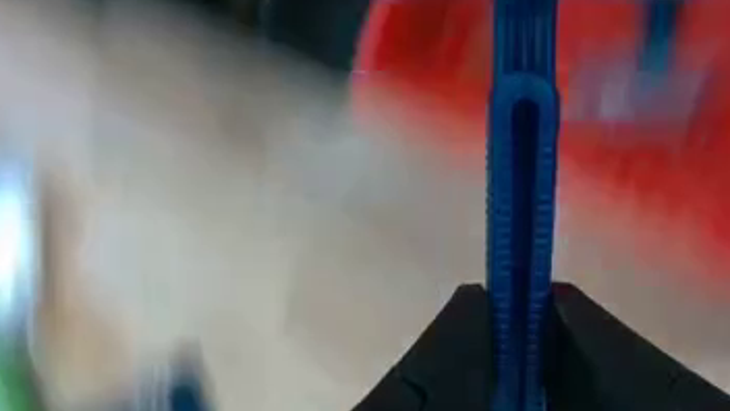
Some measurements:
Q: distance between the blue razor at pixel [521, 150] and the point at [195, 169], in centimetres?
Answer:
Best guess: 24 cm.
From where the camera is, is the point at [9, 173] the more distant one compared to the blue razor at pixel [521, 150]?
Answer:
Yes
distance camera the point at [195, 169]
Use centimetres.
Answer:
About 31 cm.
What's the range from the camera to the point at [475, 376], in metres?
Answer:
I'd estimate 0.07 m.
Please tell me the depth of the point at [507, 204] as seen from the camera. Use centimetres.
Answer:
Close to 9 cm.
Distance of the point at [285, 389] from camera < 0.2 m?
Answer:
No
